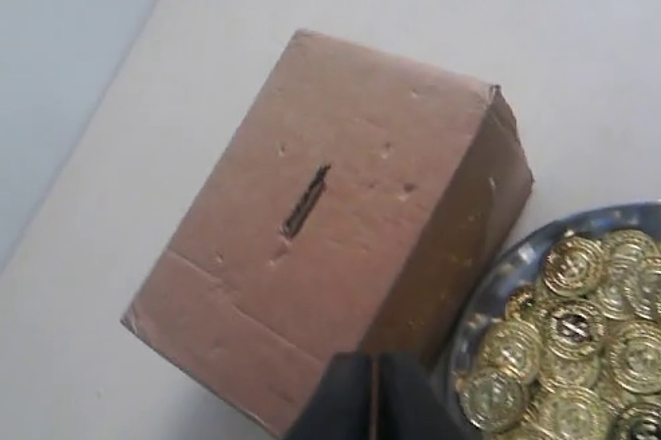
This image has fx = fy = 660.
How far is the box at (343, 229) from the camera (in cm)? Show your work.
Real size ≈ 19.2 cm
Endpoints: (237, 406), (441, 69)
Apparent size = √((441 - 237)² + (406 - 69)²) = 394 px
Distance from the camera = focal length × real size / apparent size = 660 × 19.2 / 394 = 32.2 cm
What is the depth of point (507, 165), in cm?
35.6
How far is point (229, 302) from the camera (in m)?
0.334
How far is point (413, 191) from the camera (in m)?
0.315
